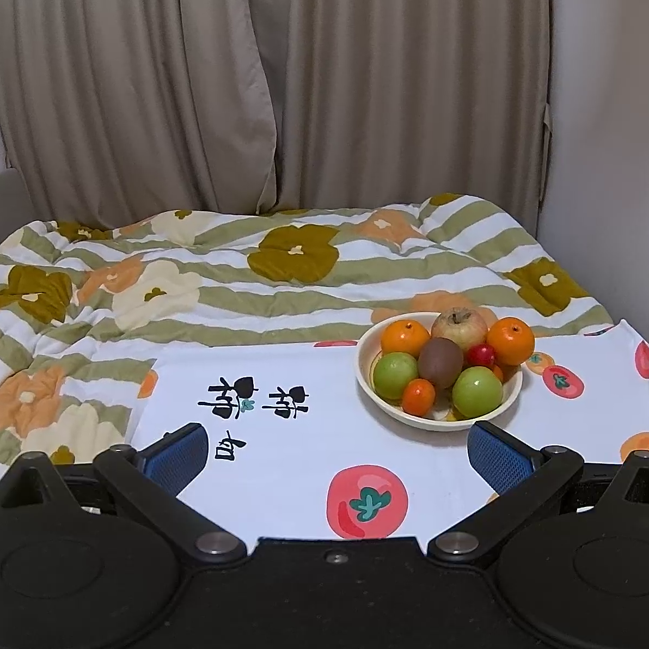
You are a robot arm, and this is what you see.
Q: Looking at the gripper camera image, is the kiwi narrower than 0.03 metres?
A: no
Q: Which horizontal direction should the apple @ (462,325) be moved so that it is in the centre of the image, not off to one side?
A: left
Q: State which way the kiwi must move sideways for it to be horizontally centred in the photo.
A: left
